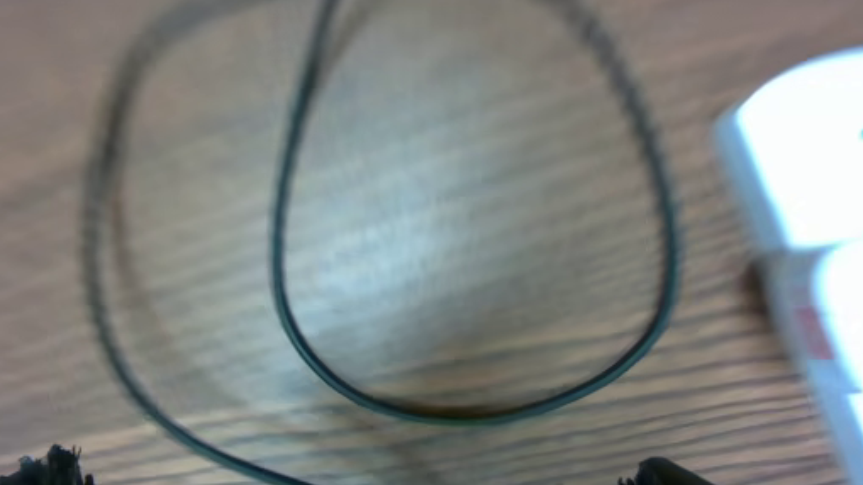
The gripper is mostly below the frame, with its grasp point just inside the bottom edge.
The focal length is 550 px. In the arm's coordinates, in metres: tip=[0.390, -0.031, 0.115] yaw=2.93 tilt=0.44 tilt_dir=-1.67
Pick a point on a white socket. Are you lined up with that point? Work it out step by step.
White socket: pixel (831, 168)
Going straight down, the gripper lands at: (386, 373)
Gap right in the image ≈ 0.152 m
Gap up in the image ≈ 0.076 m
Image right, in the arm's axes = (cos(yaw), sin(yaw)) = (cos(2.93), sin(2.93)) = (-0.978, 0.210)
Image up, in the arm's axes = (-sin(yaw), cos(yaw)) = (-0.210, -0.978)
Move = gap right × image right + gap up × image up = 0.152 × (-0.978, 0.210) + 0.076 × (-0.210, -0.978) = (-0.165, -0.042) m
Target = tip + move = (0.390, -0.031) + (-0.165, -0.042) = (0.225, -0.073) m
Distance to move = √((-0.165)² + (-0.042)²) = 0.170 m
Lined up (within 0.02 m)? 0.170 ≥ 0.02, so no
